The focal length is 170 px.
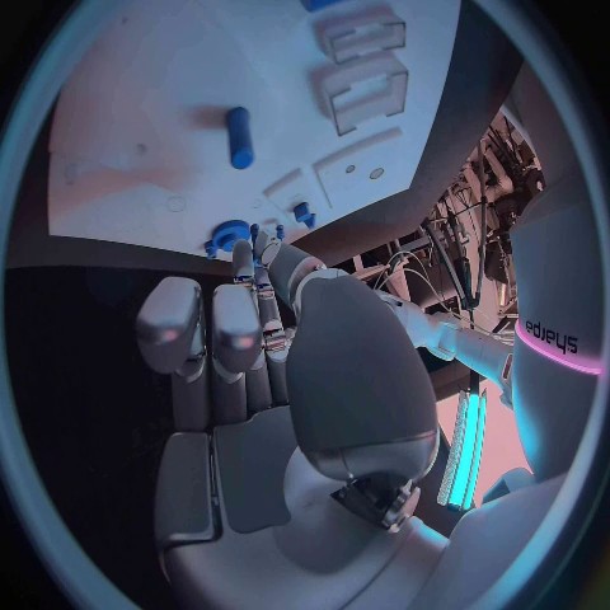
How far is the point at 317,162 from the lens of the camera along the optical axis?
17.4 centimetres

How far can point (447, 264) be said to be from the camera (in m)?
0.54

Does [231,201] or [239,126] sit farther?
[231,201]

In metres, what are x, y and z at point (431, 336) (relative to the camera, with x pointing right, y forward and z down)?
(0.370, 0.402, 0.072)

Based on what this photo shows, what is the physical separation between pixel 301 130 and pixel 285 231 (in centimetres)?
18.7

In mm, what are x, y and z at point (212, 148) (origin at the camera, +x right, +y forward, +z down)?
(-76, 113, -108)

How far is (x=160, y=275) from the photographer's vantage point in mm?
264

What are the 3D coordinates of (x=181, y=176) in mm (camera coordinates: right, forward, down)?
(-114, 122, -98)

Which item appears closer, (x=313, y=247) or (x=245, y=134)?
(x=245, y=134)

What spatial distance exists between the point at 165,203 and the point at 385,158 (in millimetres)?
272

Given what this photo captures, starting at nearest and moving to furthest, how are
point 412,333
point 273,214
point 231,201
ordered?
point 231,201, point 273,214, point 412,333

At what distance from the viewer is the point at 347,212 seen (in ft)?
1.03

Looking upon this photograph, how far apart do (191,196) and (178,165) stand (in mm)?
44

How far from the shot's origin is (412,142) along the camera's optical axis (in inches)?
6.25

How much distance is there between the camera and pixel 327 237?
0.42 m

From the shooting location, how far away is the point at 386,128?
13.8 cm

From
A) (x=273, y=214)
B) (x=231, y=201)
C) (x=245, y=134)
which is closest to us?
(x=245, y=134)

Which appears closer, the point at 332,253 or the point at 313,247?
the point at 313,247

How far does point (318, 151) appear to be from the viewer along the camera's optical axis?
16.0 cm

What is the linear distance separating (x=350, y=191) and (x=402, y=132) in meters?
0.11

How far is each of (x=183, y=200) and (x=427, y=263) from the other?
1.67 meters

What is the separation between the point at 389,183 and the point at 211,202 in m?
0.28

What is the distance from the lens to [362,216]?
0.36 meters
